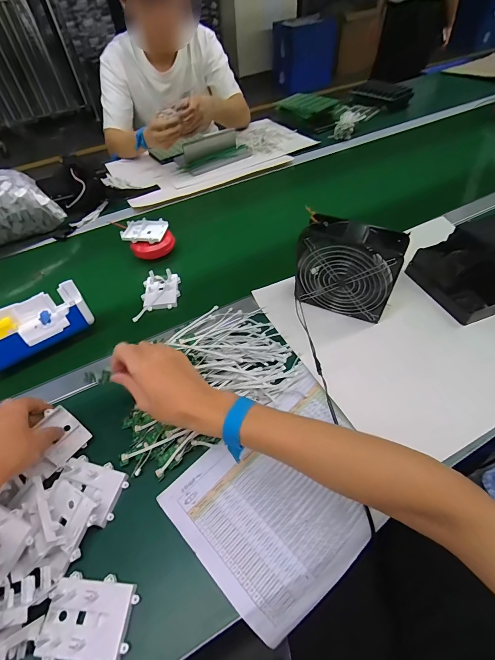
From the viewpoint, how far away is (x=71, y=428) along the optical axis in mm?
432

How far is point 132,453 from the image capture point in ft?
1.382

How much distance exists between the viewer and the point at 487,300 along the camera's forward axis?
54.1 cm

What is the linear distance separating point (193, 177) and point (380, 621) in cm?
100.1

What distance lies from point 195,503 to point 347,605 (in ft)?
0.977

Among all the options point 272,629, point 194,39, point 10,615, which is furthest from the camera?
point 194,39

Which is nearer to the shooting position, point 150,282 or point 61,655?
point 61,655

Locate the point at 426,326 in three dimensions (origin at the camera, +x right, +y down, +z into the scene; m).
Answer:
(0.296, -0.005, 0.539)

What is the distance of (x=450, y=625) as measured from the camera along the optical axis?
1.459 ft

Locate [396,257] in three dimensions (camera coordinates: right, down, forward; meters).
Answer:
(0.201, -0.098, 0.440)

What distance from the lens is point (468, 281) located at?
54.7cm

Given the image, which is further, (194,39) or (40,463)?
(194,39)

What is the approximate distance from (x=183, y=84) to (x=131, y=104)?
188mm

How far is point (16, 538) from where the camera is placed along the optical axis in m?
0.332

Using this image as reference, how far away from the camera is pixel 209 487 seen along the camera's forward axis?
1.333 feet

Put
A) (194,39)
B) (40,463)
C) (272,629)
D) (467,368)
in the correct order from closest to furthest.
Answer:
1. (272,629)
2. (40,463)
3. (467,368)
4. (194,39)

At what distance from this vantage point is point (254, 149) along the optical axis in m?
0.972

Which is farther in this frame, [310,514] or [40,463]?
[40,463]

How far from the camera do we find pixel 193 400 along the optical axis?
362 millimetres

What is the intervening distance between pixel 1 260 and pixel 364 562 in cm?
96.5

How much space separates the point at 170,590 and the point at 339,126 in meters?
1.149

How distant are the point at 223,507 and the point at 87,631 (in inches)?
6.59

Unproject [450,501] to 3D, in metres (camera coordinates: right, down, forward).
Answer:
(0.166, 0.140, 0.268)
